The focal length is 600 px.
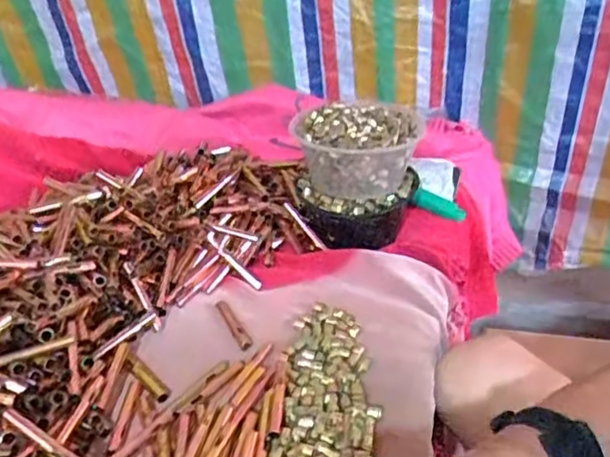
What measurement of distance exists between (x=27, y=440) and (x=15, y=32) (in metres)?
0.83

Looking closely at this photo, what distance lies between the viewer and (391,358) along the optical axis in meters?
0.62

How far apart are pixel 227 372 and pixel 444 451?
0.24 m

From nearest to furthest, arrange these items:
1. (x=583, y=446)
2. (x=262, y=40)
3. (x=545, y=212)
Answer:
(x=583, y=446), (x=262, y=40), (x=545, y=212)

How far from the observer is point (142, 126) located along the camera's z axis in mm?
1018

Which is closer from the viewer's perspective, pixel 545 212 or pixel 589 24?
pixel 589 24

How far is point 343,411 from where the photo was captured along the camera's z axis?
55.3 cm

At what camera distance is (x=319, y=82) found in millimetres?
1033

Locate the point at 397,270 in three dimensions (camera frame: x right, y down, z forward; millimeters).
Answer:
(112, 50, 726)

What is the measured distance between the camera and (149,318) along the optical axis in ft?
2.18

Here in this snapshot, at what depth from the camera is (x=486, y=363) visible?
0.60 m

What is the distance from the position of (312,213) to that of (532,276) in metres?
0.65

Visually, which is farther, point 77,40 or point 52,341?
point 77,40

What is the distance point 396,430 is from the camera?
0.54 metres

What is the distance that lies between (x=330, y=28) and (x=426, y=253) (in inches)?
16.37

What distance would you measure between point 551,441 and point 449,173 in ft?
1.95

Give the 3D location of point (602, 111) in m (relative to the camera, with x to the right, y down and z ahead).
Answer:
(0.483, -0.191, 0.953)

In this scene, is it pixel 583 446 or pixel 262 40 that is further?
pixel 262 40

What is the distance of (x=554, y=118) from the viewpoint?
1.00m

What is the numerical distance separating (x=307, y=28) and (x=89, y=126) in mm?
391

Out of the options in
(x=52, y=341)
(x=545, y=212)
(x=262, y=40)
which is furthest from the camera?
(x=545, y=212)

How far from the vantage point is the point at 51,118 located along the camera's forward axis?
3.316ft

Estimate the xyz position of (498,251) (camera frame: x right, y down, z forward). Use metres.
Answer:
(0.336, 0.041, 1.032)
